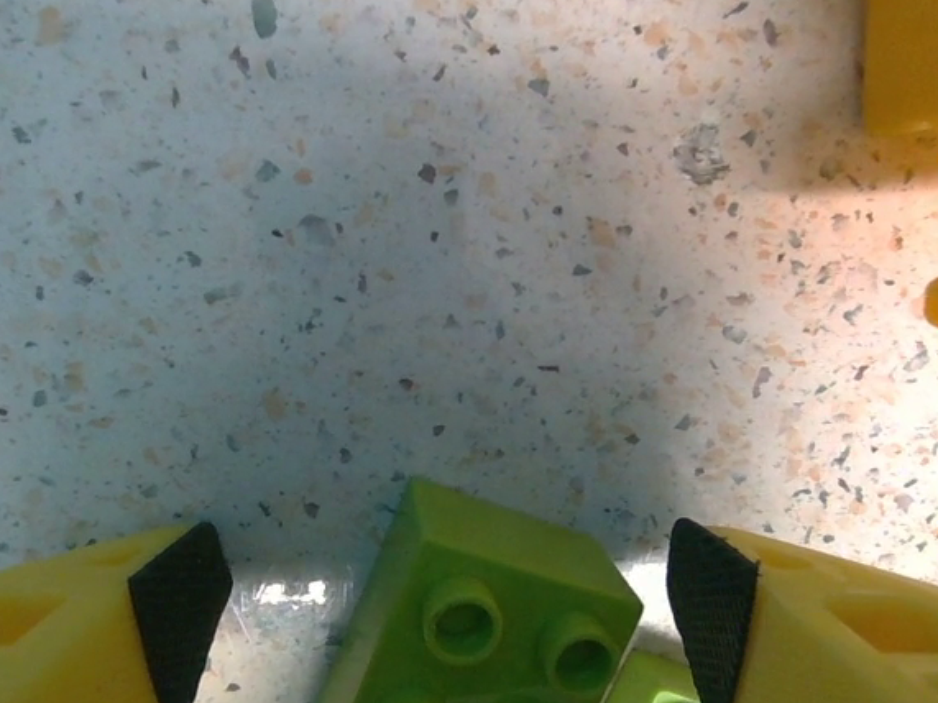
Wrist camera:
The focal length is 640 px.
measured fingertip distance to the lime green brick near (478, 621) = 0.015 m
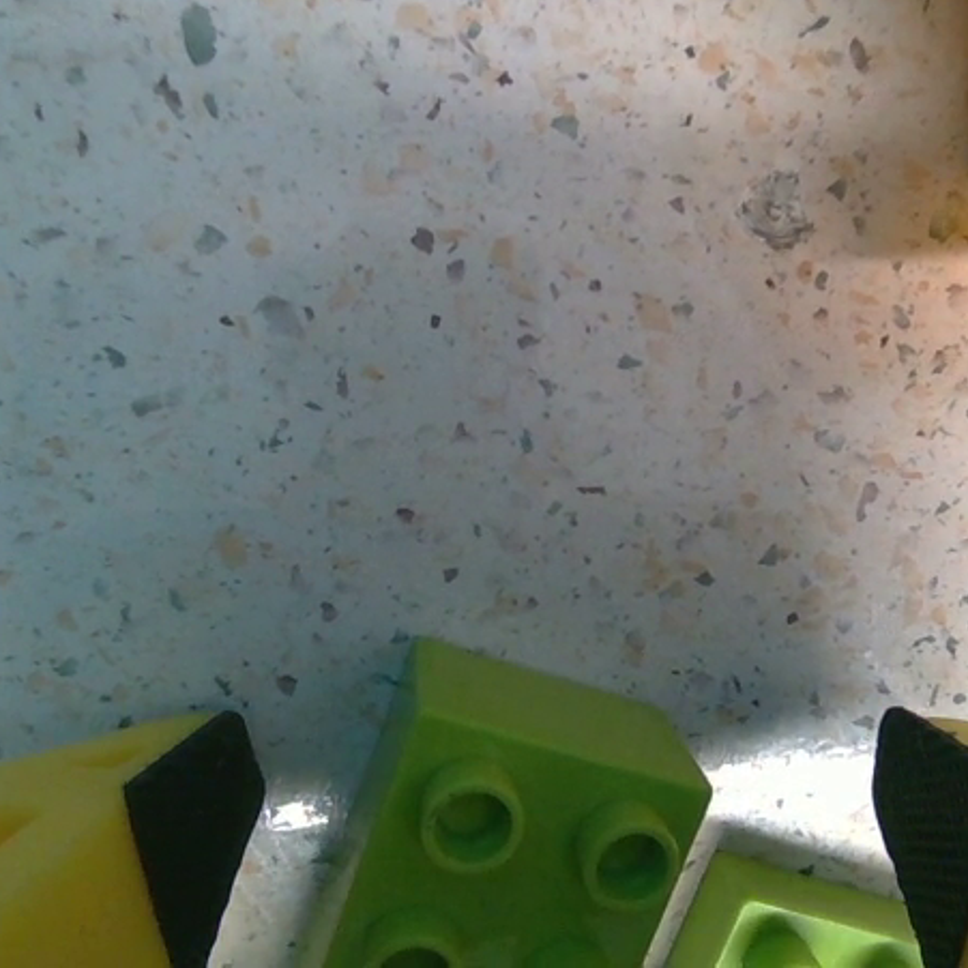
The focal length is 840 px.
measured fingertip distance to the loose green lego near (520, 818) = 0.016 m
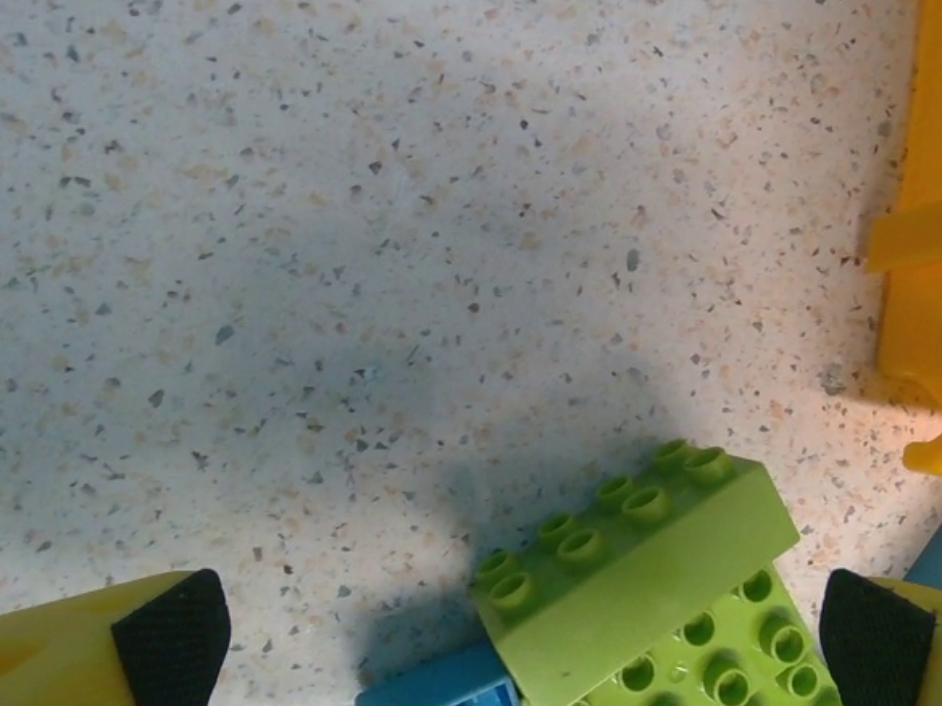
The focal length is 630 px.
measured fingertip distance to the lime green brick = 0.035 m
